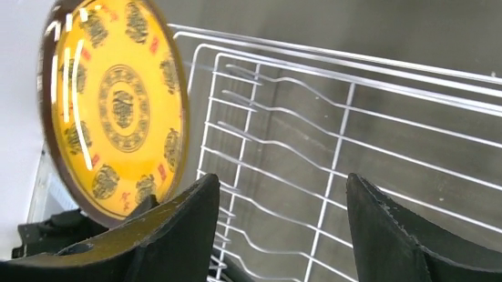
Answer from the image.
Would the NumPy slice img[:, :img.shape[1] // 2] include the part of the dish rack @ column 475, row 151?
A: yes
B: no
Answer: B
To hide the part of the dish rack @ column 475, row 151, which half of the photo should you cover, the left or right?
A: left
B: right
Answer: B
